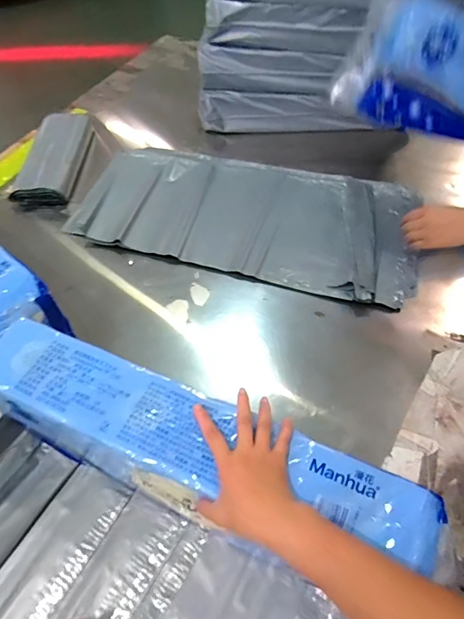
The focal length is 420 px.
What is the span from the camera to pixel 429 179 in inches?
47.26

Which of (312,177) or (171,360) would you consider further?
(312,177)

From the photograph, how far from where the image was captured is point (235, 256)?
0.96m

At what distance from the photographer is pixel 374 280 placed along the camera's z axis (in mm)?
882

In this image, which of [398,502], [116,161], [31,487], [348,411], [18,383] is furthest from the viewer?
[116,161]

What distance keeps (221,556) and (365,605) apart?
11.75 inches

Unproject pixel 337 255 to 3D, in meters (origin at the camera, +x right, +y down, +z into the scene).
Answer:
(0.231, -0.117, 0.921)

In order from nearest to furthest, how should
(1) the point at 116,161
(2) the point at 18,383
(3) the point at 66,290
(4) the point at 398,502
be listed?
1. (4) the point at 398,502
2. (2) the point at 18,383
3. (3) the point at 66,290
4. (1) the point at 116,161

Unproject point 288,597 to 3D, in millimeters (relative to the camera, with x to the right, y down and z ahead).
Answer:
(78, 399, 589)

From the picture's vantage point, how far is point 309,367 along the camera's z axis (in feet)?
2.69

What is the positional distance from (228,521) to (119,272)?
2.032 feet

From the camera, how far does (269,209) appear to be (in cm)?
102.9

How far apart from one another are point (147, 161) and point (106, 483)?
79.8 centimetres

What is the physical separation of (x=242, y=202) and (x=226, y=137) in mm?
336

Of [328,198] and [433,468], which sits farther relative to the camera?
[328,198]

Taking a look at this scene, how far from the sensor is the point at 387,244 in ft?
3.10

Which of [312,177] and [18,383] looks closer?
[18,383]

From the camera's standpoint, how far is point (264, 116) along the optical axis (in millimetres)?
1203

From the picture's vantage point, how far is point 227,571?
0.61 metres

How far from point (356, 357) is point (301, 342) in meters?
0.11

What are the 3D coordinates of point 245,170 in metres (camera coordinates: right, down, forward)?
(0.035, -0.373, 1.128)

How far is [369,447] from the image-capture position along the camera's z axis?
2.355ft

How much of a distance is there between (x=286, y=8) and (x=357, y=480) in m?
1.05
